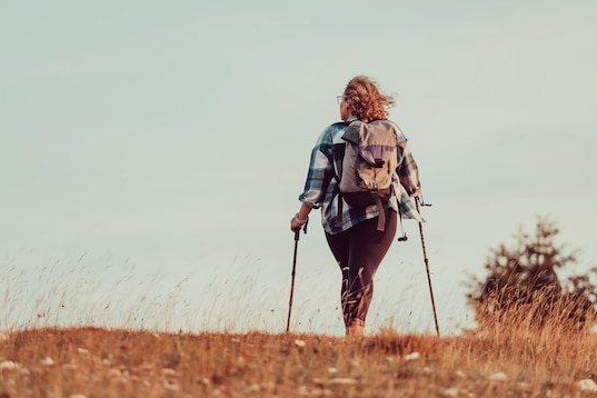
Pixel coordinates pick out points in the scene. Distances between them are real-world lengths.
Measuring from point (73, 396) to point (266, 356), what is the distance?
2871 millimetres

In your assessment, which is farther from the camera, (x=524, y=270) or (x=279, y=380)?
(x=524, y=270)

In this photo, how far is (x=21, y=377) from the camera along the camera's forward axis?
8.08m

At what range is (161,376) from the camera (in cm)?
802

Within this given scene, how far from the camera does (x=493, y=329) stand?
12.7 m

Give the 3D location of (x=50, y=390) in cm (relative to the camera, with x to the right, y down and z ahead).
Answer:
(-199, 154, 716)

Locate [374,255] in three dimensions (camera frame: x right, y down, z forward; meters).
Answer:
(0.94, 0.70, 11.18)

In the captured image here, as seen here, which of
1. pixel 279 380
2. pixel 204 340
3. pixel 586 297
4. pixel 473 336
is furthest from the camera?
pixel 586 297

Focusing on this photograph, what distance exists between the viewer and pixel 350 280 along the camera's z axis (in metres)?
11.2

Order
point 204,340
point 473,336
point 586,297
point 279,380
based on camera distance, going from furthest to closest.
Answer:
point 586,297 > point 473,336 > point 204,340 > point 279,380

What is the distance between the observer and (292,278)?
1250cm

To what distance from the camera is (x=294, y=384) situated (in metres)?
7.86

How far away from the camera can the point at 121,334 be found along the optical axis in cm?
1072

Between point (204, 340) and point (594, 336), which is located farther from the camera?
point (594, 336)

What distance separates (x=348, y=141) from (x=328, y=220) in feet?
3.43

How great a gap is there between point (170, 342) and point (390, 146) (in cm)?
366

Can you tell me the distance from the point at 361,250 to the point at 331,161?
1189mm

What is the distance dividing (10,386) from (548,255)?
33788mm

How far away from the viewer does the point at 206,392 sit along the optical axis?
7358 mm

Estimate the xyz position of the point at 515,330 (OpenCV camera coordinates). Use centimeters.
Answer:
(307, 187, 1276)

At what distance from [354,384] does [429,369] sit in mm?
1236

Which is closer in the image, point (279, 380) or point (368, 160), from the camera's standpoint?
point (279, 380)

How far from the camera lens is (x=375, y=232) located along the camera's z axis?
440 inches
